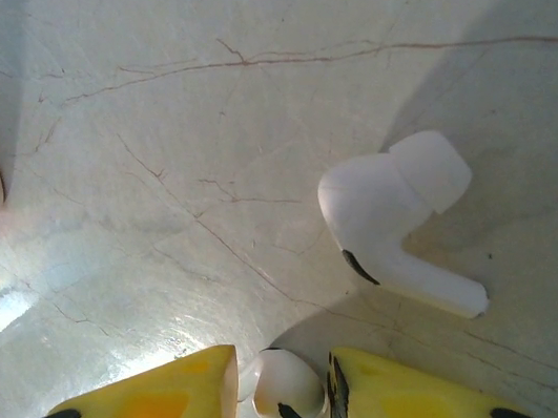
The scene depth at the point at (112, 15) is 94 mm.
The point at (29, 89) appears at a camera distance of 122 mm.
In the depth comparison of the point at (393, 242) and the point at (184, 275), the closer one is the point at (393, 242).
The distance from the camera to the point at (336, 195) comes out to 72 mm.
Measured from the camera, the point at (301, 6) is 70 mm away.
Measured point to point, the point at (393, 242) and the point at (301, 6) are 43 mm apart.
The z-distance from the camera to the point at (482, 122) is 61 mm.
